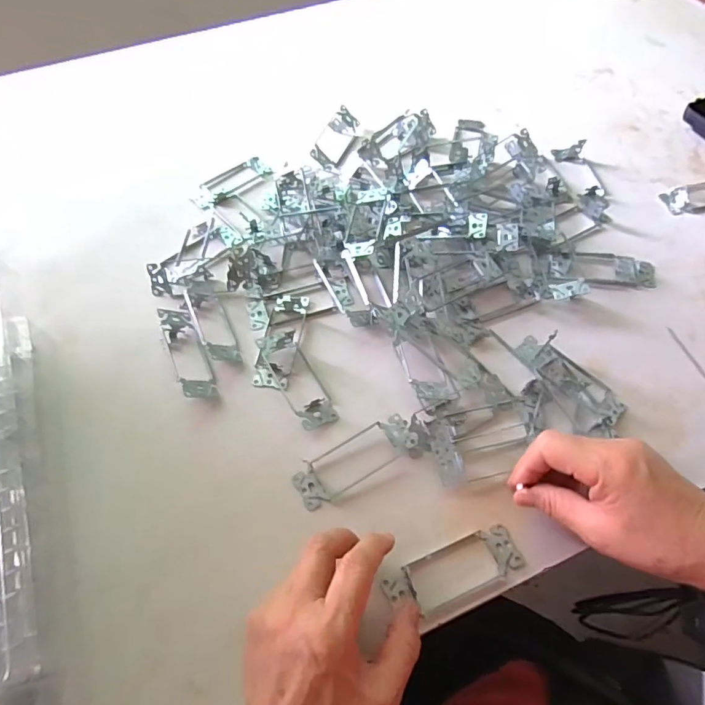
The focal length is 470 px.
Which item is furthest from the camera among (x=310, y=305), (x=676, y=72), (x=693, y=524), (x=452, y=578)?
(x=676, y=72)

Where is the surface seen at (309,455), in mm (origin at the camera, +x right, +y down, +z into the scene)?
(-36, 89, 403)

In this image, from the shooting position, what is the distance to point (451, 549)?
1.186 ft

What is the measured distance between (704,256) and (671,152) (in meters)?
0.176

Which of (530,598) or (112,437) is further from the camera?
(530,598)

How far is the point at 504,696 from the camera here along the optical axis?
368 millimetres

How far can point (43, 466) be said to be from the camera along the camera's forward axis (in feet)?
1.323

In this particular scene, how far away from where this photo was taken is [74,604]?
0.355 m

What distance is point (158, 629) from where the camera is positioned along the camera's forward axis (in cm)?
34.3

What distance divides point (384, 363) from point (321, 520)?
0.153 m

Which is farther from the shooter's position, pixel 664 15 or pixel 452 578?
pixel 664 15

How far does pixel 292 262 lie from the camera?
52.2 cm

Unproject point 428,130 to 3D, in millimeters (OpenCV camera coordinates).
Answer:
(98, -283, 619)

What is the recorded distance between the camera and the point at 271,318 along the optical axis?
483mm

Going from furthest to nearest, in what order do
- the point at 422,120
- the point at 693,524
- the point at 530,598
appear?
the point at 530,598 → the point at 422,120 → the point at 693,524

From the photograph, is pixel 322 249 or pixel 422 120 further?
pixel 422 120

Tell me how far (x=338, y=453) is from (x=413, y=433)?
2.61 inches

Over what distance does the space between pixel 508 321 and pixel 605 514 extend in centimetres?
21.7

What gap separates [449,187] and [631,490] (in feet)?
1.216

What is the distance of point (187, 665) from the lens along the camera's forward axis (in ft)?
1.090

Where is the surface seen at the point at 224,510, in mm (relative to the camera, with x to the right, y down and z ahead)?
(-105, 130, 387)

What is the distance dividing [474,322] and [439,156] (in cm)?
25.6

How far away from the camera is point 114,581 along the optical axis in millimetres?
364
